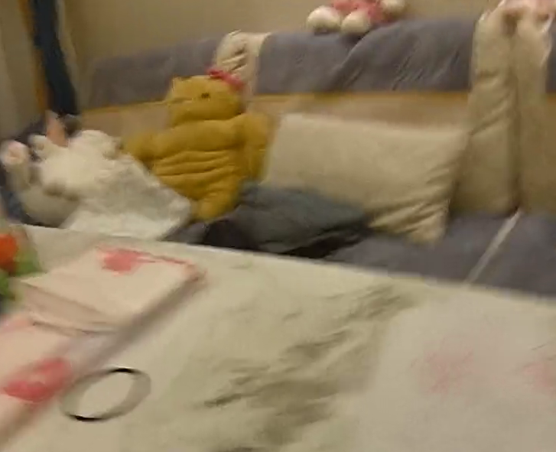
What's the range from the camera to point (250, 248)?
122 cm
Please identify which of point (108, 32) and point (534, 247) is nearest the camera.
Point (534, 247)
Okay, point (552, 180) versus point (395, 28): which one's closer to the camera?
Point (552, 180)
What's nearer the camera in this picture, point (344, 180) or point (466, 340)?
Point (466, 340)
